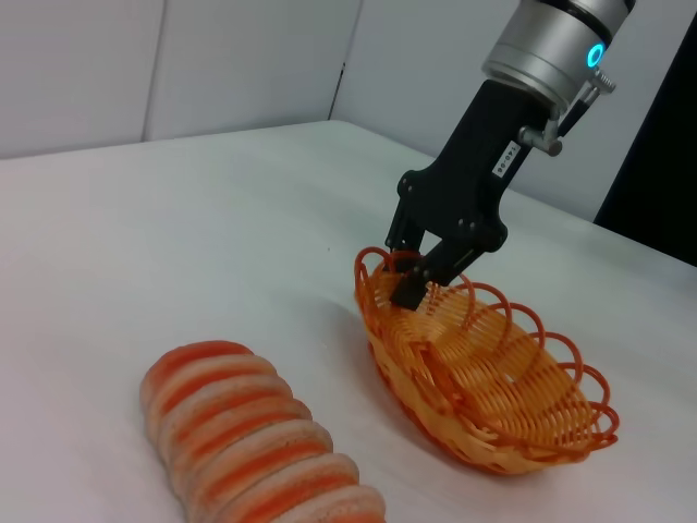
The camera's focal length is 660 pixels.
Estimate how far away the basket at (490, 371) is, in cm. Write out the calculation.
True size ≈ 16.0 cm
Edge pixels: (354, 275), (585, 457)
Size in the image = √((585 − 354)² + (457 − 275)²) = 294 px
Distance from the camera = focal length × true size / size in the image = 660 × 16.0 / 294 = 35.9 cm
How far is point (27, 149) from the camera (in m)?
0.497
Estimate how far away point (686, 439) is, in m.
0.415
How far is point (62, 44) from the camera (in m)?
0.480
